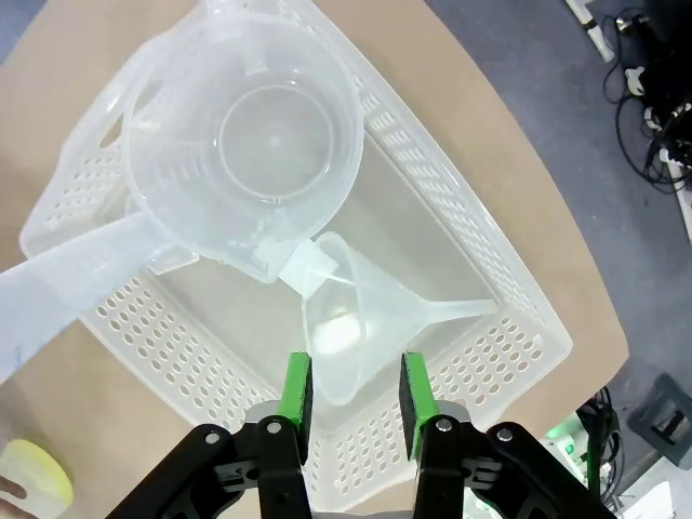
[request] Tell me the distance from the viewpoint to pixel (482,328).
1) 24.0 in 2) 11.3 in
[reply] 2
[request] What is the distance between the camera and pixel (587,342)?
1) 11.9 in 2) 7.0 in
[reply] 1
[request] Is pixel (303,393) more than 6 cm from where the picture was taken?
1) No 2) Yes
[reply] 2
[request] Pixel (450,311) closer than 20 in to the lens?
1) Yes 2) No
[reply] 1
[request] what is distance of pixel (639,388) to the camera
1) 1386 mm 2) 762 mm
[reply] 1
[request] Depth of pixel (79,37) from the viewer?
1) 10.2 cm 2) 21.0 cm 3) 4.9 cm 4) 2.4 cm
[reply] 2
